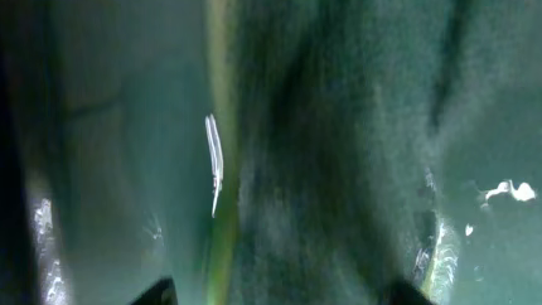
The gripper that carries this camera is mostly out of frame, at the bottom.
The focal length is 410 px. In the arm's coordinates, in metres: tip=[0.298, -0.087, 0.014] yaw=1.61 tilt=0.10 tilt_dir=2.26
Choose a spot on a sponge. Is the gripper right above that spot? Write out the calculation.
Sponge: pixel (334, 153)
Where the gripper would land: (275, 273)
Offset right in the image ≈ 0.013 m
Offset up in the image ≈ 0.032 m
Image right, in the arm's axes = (cos(yaw), sin(yaw)) = (cos(1.61), sin(1.61)) = (-0.039, 0.999)
Image up, in the arm's axes = (-sin(yaw), cos(yaw)) = (-0.999, -0.039)
Move = offset right × image right + offset up × image up = 0.013 × (-0.039, 0.999) + 0.032 × (-0.999, -0.039) = (-0.032, 0.012) m
Goal = tip + move = (0.298, -0.087) + (-0.032, 0.012) = (0.266, -0.075) m
Distance to move = √((-0.032)² + 0.012²) = 0.034 m
Lined up (within 0.02 m)? 0.034 ≥ 0.02, so no
